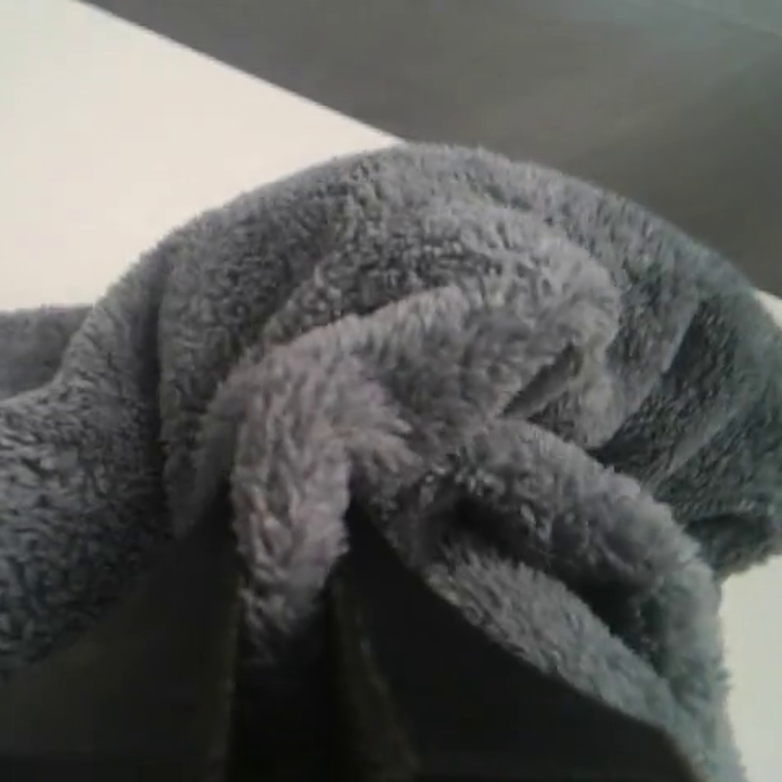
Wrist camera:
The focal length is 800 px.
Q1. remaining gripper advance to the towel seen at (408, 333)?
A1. 8 mm

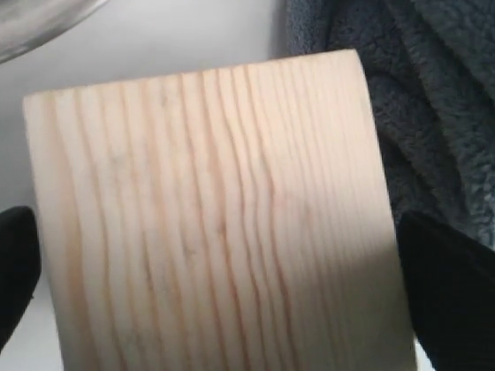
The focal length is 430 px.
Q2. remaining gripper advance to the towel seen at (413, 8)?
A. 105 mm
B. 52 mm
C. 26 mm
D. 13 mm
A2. B. 52 mm

